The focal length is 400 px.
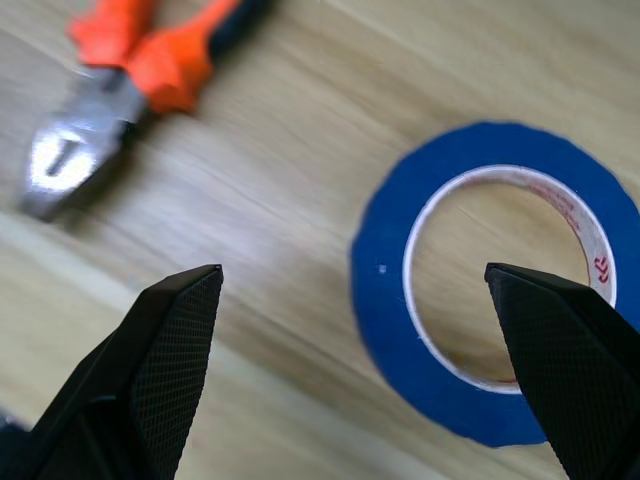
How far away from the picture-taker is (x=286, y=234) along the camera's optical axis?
0.496 feet

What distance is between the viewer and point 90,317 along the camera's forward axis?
0.460ft

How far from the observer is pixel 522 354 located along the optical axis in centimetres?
8.6

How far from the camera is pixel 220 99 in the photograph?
0.506ft

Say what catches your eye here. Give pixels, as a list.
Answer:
- flat blue tape ring [495,335]

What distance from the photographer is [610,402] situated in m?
0.060

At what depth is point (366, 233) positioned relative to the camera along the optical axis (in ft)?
0.509

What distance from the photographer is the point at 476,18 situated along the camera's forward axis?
17.6 centimetres

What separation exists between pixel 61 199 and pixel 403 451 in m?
0.154

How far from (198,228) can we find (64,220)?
0.049 m

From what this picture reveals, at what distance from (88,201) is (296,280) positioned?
8.3cm

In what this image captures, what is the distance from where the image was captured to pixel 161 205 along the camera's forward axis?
5.74 inches

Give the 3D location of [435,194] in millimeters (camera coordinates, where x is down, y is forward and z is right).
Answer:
(-18, 158, 48)

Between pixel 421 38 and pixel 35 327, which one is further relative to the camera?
pixel 421 38

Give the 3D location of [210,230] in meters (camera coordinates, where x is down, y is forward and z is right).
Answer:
(-0.003, 0.148, -0.040)
